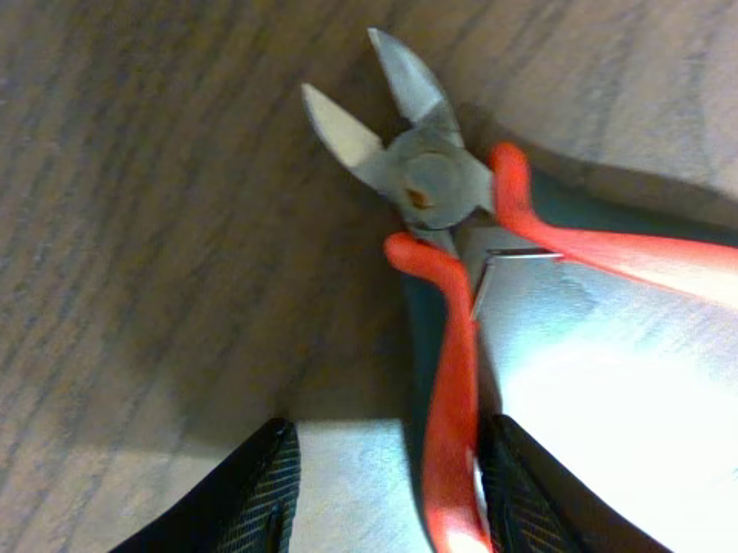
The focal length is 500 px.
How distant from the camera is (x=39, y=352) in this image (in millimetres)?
93

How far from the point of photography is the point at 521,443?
3.09 inches

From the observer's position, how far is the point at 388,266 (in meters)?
0.086

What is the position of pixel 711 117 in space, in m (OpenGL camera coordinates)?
(0.054, 0.025, -0.077)

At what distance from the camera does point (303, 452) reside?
9.8 centimetres

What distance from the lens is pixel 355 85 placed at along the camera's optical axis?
7.7 centimetres

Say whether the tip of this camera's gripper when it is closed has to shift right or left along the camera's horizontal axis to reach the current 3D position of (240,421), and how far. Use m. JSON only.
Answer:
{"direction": "left", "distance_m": 0.027}

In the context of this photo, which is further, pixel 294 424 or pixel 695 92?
pixel 294 424

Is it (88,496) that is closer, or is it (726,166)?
(726,166)

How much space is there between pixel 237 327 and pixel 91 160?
0.120ft

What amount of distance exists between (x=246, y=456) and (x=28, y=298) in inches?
1.98

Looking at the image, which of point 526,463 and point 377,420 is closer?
point 526,463

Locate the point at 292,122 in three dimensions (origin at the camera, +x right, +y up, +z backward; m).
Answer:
(-0.012, 0.025, -0.079)

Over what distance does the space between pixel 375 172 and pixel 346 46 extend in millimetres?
19

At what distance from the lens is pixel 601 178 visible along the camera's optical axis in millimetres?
80

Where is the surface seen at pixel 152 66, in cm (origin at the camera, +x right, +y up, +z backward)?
(-3.3, 3.3, -7.8)

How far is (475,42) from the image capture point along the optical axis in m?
0.075

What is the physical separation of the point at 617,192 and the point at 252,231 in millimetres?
61

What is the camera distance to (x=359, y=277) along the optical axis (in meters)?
0.087

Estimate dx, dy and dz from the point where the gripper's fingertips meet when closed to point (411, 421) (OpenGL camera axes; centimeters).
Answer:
(0.6, 0.7, 0.0)

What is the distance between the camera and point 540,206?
0.253 ft

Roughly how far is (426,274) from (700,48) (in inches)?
2.13

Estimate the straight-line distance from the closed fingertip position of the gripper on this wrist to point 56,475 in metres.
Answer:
0.066

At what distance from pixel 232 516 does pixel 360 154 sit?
53mm
